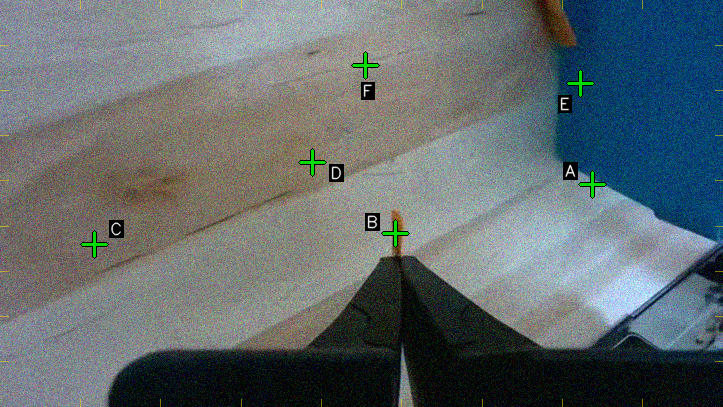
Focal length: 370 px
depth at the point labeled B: 145mm
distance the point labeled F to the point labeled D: 34mm
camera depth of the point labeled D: 116mm
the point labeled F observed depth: 112mm
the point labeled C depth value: 96mm
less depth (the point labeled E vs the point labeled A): The point labeled E
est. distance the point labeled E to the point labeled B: 98mm
